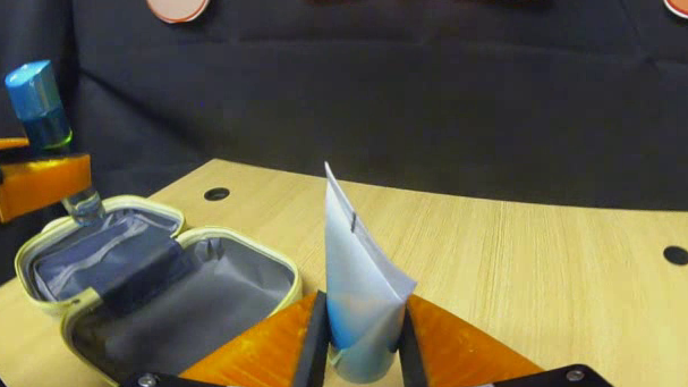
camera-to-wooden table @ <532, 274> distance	46.0 cm
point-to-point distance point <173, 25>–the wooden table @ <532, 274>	80.2 cm
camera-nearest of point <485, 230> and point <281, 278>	point <281, 278>
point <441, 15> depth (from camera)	41.7 cm
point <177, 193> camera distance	73.7 cm
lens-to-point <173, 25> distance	60.2 cm
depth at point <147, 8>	60.2 cm
